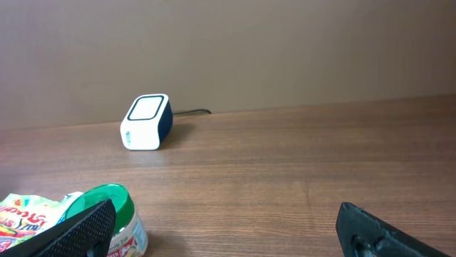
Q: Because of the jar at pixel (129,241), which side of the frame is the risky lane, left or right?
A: left
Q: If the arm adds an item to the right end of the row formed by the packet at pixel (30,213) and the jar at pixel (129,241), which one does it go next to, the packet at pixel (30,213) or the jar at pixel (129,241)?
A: the jar
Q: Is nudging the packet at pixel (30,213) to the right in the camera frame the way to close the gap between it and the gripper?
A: yes
